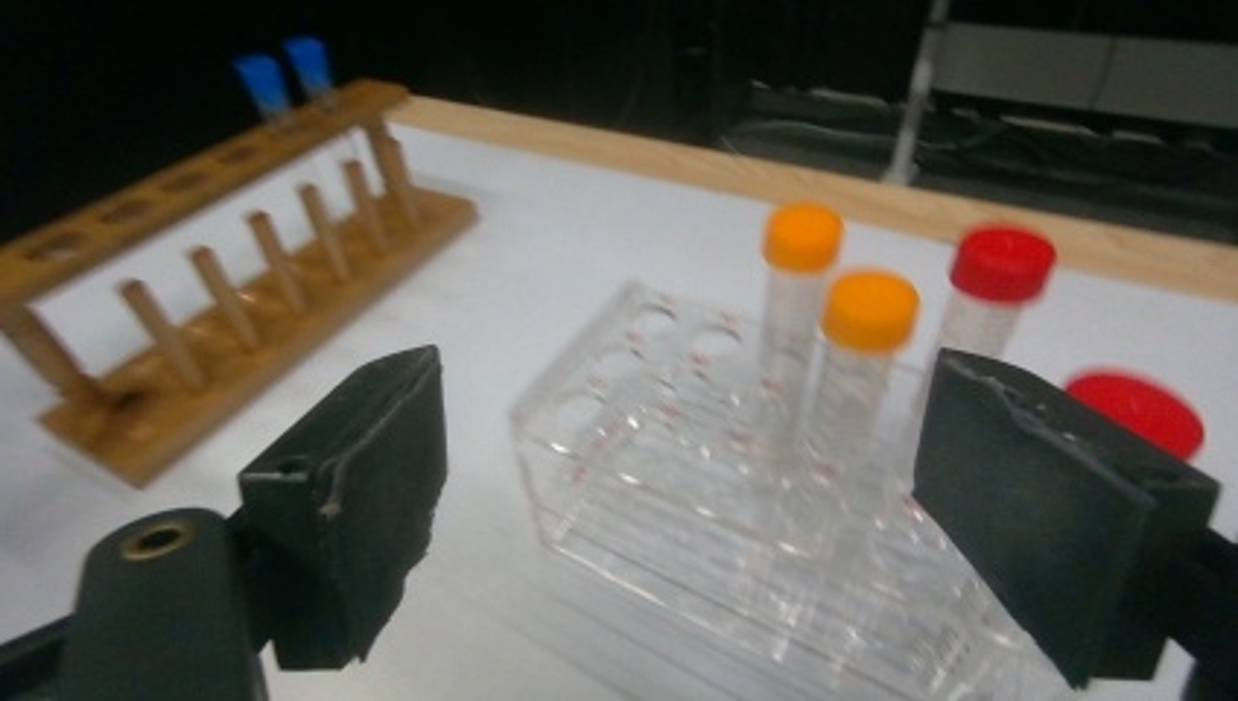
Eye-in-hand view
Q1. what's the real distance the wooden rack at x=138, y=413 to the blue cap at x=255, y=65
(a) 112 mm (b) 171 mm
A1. (b)

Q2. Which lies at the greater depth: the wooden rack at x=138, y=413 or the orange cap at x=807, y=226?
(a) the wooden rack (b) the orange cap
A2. (a)

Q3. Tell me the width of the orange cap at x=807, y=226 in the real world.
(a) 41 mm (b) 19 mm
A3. (b)

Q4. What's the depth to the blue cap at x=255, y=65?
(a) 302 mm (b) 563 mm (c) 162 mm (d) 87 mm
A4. (a)

